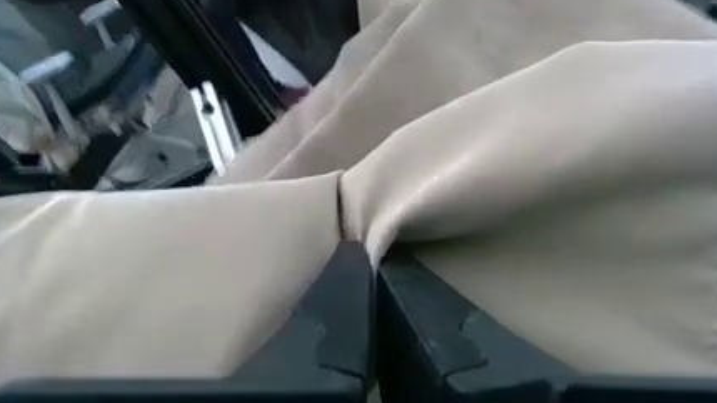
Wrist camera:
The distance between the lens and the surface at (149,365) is 0.114 m.
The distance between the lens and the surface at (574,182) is 0.099 m.
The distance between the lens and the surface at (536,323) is 0.103 m.
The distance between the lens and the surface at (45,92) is 2.941 m.
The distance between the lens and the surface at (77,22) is 3.178 m.
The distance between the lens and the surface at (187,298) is 0.114 m.
